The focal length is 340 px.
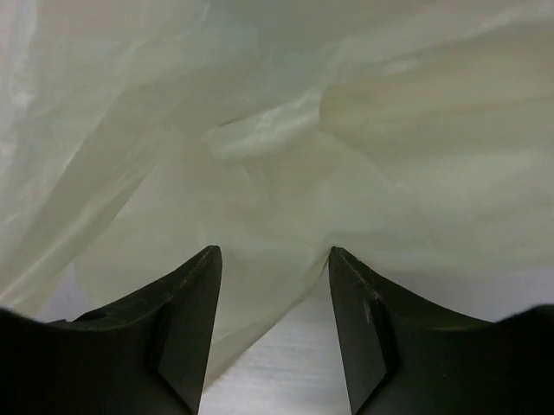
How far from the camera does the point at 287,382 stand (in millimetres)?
181

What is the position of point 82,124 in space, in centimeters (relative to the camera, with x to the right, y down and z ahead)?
(-12.1, -5.1, 21.3)

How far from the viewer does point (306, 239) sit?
7.10 inches

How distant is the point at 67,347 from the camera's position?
0.149ft

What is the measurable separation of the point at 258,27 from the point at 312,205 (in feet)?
0.35

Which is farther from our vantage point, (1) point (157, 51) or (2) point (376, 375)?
(1) point (157, 51)

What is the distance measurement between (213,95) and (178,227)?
3.15 inches

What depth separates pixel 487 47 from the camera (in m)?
0.17

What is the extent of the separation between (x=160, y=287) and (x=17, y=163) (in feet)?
0.62

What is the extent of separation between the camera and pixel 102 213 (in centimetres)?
20.9

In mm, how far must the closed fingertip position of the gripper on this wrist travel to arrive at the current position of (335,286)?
31

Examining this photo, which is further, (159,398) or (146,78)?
(146,78)

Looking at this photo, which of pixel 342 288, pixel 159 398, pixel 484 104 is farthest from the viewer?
pixel 484 104

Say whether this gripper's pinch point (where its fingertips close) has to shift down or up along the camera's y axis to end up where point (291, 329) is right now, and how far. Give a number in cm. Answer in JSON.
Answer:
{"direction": "down", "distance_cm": 4.7}

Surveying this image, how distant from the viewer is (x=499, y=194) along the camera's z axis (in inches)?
6.39

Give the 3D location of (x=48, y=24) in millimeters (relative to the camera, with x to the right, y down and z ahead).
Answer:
(-151, -120, 224)

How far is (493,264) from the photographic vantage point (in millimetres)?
165

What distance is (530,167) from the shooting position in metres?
0.16

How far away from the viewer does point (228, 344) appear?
0.18m

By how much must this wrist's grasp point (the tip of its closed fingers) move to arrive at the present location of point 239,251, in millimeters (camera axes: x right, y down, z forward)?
(-19, 5, 38)

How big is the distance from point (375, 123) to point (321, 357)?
0.13 meters

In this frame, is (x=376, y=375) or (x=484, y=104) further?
(x=484, y=104)

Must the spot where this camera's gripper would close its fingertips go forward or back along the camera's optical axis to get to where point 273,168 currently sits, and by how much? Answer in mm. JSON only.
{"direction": "forward", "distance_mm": 38}

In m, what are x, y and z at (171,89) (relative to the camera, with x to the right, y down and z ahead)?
(-0.062, -0.070, 0.204)

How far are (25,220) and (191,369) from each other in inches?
6.91

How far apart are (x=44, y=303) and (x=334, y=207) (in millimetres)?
185

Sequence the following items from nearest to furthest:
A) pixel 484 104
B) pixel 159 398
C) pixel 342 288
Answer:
pixel 159 398, pixel 342 288, pixel 484 104
